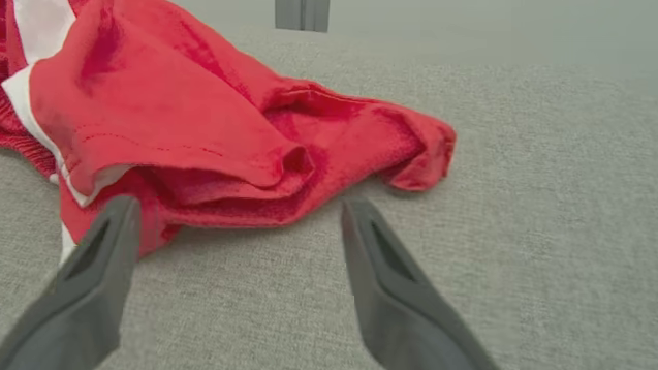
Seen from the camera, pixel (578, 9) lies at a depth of 67.3 centimetres.
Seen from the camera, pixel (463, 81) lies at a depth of 34.9 centimetres.
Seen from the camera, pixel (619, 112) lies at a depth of 33.1 centimetres.
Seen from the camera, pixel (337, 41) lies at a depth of 39.9 centimetres.
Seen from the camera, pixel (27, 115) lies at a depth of 18.1 centimetres.
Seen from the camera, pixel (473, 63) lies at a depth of 37.4 centimetres.
